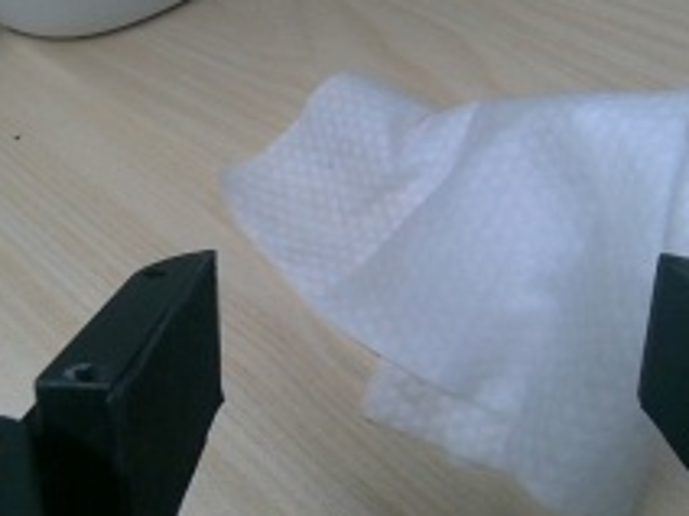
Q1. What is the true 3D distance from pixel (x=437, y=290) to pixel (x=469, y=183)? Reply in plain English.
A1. As the crow flies, pixel (x=437, y=290) to pixel (x=469, y=183) is 2.5 centimeters.

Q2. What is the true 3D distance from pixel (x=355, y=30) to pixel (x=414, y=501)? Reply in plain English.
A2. As the crow flies, pixel (x=355, y=30) to pixel (x=414, y=501) is 13.8 centimeters.

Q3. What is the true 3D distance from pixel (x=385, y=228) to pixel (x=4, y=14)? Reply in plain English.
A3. As the crow flies, pixel (x=385, y=228) to pixel (x=4, y=14) is 14.7 centimeters.

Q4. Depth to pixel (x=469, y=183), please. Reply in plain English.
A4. Pixel (x=469, y=183) has a depth from the camera of 15.5 centimeters.

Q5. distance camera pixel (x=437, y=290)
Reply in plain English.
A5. The distance between the lens and pixel (x=437, y=290) is 15.6 centimeters.

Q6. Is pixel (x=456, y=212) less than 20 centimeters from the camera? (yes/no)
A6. yes

